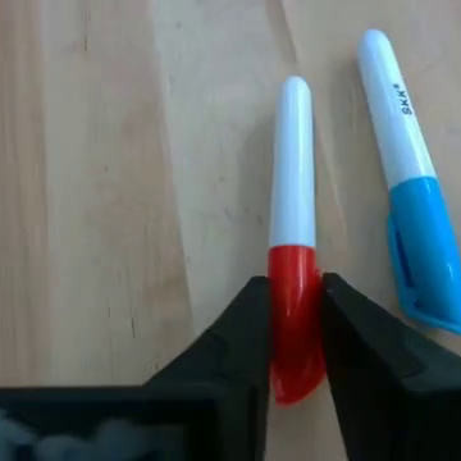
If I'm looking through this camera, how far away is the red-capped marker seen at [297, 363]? Close to 8.6 cm.
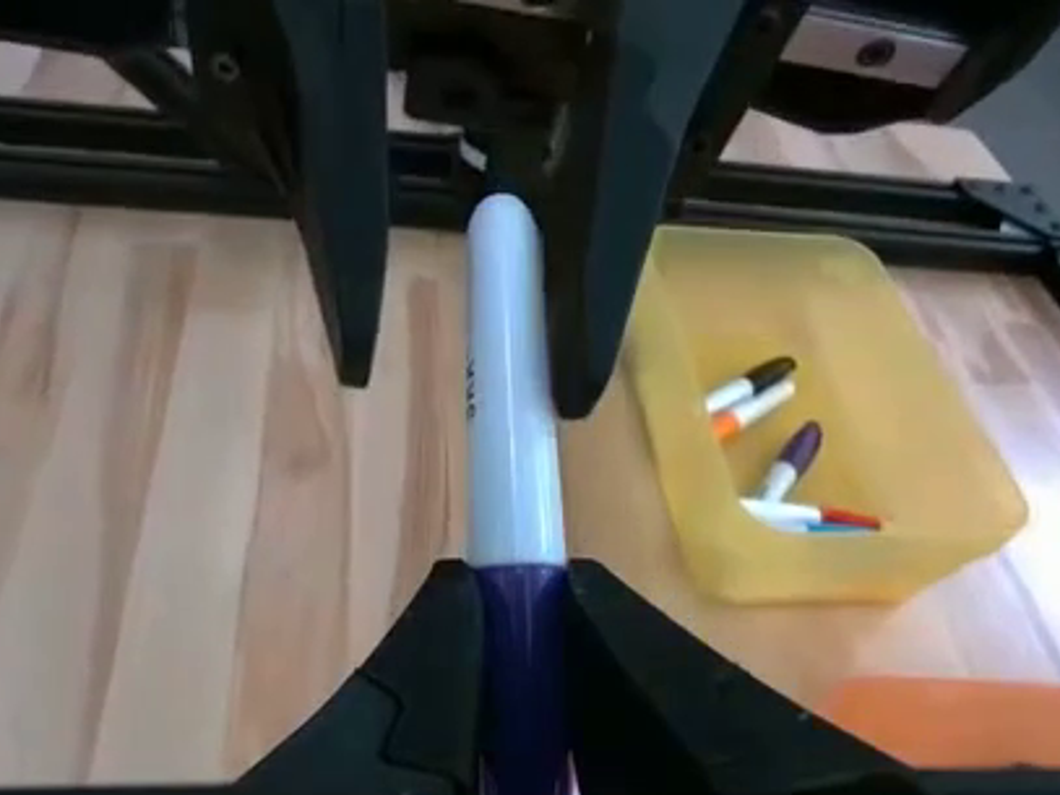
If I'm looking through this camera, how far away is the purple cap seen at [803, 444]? Close to 41.7 cm.
